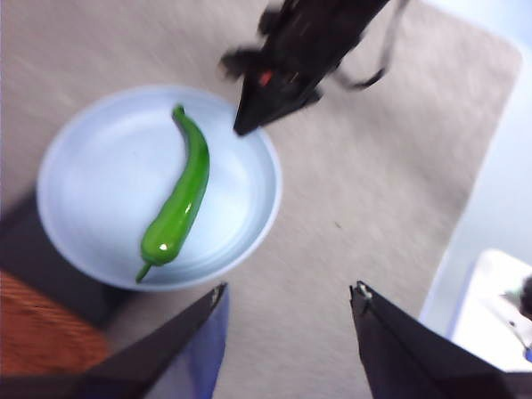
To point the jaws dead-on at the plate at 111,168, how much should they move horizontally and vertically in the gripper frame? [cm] left 18.9, then down 3.3
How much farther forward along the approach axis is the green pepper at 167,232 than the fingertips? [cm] 22.3
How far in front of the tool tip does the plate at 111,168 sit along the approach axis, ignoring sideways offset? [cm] 30.1
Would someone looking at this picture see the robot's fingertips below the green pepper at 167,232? yes
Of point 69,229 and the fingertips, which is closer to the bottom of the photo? the fingertips
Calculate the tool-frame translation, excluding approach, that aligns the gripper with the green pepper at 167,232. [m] left 0.113, then down 0.072
